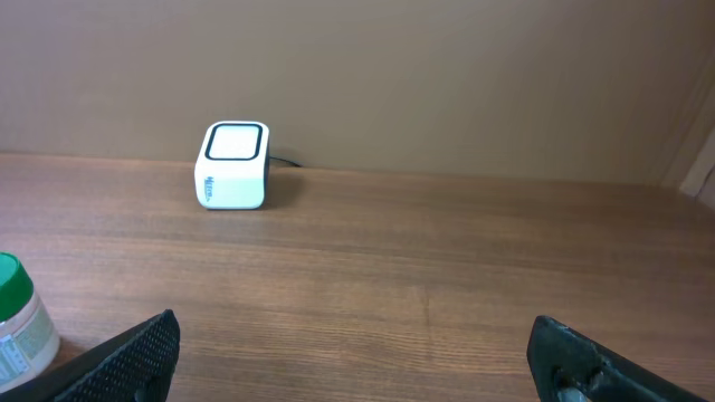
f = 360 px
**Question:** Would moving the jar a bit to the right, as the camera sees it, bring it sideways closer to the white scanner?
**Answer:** yes

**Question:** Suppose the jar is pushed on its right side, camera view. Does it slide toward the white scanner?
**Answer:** no

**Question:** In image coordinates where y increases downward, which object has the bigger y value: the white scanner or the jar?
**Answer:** the jar

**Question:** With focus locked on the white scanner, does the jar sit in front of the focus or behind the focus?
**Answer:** in front of the focus

